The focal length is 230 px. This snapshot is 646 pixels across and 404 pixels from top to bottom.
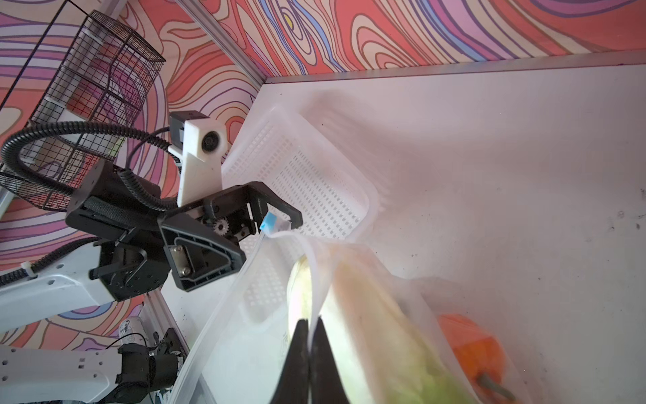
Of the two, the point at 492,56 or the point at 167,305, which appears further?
the point at 167,305

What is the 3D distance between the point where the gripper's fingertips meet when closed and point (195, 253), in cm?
14.6

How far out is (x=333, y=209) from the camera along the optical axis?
43.4 centimetres

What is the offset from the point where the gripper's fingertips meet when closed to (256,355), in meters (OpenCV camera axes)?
(-0.100, 0.222, 0.333)

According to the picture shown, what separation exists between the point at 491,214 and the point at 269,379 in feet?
1.40

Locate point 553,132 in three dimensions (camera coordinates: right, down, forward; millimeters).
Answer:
(313, -82, 291)

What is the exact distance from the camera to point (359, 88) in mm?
512

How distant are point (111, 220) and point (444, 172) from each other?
430mm

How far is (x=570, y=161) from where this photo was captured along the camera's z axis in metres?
0.27

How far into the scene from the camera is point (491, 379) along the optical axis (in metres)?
0.23

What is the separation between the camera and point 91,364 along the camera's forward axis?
385 millimetres

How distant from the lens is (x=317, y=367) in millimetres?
66

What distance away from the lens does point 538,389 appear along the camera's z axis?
228 millimetres

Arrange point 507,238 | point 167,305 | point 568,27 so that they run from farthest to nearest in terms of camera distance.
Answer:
1. point 167,305
2. point 568,27
3. point 507,238

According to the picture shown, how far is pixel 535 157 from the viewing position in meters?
0.29

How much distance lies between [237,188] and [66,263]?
0.698 ft

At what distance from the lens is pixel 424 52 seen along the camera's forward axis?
431 millimetres

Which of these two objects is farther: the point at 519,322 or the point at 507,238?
the point at 507,238

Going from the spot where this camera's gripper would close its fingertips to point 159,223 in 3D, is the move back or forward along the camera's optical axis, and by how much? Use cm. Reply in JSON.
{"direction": "forward", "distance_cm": 9.6}

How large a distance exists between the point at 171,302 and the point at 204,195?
1.826ft

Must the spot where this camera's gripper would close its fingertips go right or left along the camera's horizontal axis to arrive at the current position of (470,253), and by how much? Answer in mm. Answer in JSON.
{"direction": "right", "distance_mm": 212}

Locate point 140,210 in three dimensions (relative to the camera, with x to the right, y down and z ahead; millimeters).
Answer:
(-182, 9, 244)

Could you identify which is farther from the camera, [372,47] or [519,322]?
[372,47]

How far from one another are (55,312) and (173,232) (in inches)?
8.35

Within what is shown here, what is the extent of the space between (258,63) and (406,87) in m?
0.51

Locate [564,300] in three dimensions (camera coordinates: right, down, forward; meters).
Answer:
(0.268, 0.098, 0.238)

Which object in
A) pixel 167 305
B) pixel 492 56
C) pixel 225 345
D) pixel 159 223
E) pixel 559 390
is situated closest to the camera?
pixel 159 223
